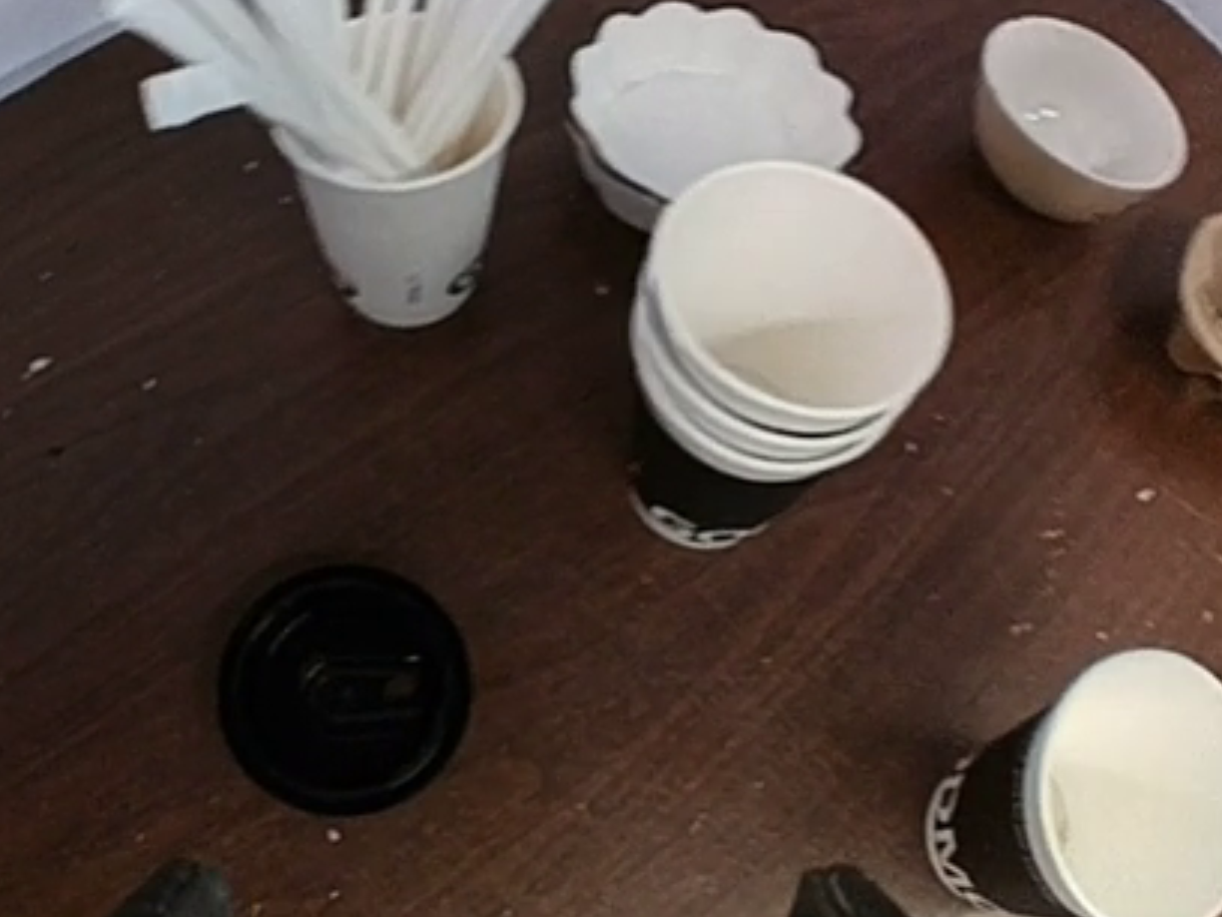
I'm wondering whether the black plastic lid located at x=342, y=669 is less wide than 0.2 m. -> Yep.
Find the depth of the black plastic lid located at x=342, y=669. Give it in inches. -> I'd estimate 13.8 in.
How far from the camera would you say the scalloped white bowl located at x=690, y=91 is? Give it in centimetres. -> Roughly 48.7 cm from the viewpoint.
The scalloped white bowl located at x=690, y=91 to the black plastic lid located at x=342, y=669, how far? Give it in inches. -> It comes to 12.8 in.
